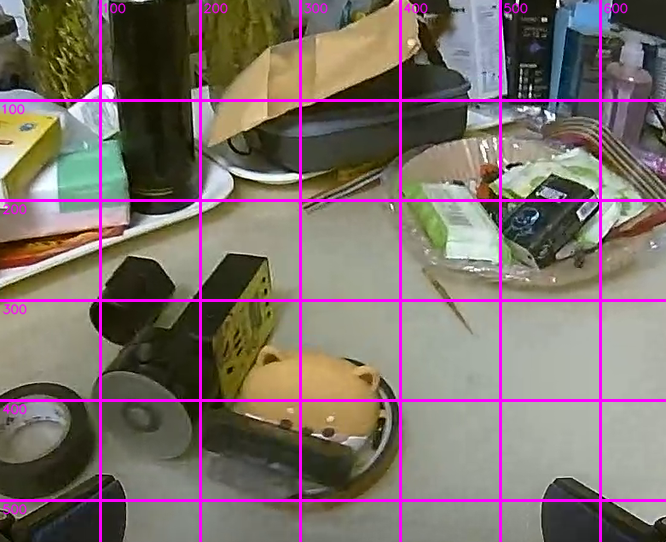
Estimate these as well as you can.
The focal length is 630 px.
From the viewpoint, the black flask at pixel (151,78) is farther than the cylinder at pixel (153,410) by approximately eighteen centimetres.
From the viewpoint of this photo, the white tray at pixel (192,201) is fifty-six centimetres away.
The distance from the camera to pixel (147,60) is forty-eight centimetres.
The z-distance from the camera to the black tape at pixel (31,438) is thirty-three centimetres.
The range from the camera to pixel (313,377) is thirty-one centimetres.
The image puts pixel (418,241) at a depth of forty-eight centimetres.
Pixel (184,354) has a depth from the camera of thirty-two centimetres.
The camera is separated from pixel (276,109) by fifty-two centimetres.
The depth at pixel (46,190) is forty-seven centimetres.
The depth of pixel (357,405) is thirty-one centimetres.
